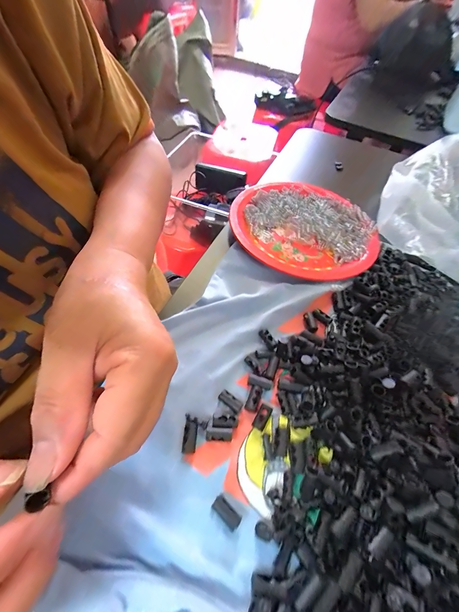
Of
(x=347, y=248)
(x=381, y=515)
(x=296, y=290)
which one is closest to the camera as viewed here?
(x=381, y=515)

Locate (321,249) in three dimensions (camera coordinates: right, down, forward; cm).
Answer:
(10.4, -6.4, 28.8)

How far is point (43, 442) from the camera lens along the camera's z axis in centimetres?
10.8

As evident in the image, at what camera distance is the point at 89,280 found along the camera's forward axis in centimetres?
13.8

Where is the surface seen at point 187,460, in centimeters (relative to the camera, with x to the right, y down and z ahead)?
(-2.8, 10.2, 16.9)

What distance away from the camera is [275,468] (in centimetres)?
17.1

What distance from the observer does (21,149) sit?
154 millimetres

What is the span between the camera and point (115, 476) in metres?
0.16

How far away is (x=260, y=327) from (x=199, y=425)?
0.09 metres

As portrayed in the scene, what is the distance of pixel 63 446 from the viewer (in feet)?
0.35

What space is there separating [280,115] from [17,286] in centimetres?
152.2

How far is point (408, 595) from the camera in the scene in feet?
0.42

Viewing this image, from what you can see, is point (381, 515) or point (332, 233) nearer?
point (381, 515)

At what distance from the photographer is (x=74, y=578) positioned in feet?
0.43

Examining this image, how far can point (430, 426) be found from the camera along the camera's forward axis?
18.1 centimetres

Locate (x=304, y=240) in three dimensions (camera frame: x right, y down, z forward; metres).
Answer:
(0.086, -0.074, 0.293)

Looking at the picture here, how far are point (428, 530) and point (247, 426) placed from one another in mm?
112

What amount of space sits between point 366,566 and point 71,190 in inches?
11.83

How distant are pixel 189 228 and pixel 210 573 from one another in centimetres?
68.1

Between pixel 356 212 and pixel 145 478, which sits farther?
pixel 356 212

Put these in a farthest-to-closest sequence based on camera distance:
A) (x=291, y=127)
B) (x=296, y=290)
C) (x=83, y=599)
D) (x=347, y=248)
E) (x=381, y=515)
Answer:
(x=291, y=127)
(x=347, y=248)
(x=296, y=290)
(x=381, y=515)
(x=83, y=599)

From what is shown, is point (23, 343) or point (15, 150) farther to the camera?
point (23, 343)

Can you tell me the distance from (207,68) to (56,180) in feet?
8.22
